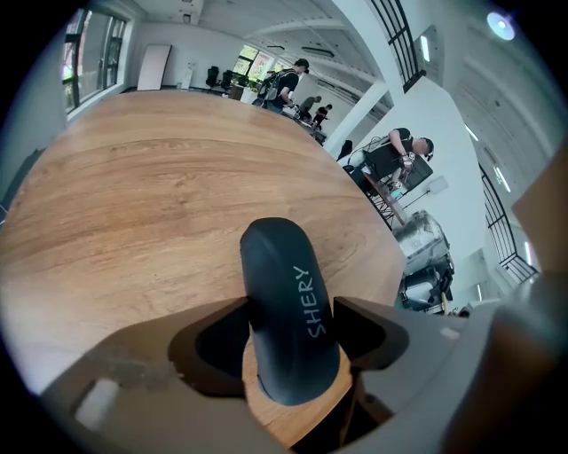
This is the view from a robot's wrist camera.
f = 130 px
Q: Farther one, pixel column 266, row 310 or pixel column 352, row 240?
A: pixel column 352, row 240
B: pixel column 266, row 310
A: A
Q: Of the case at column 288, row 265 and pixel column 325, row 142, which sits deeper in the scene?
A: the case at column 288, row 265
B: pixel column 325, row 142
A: B
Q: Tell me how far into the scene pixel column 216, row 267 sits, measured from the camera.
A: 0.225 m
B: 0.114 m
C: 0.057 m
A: B
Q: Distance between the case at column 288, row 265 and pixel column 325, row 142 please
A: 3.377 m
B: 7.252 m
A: A
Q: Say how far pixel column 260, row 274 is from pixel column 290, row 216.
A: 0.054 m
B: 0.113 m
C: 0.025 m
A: B
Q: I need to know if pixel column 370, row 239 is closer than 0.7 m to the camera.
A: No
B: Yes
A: B
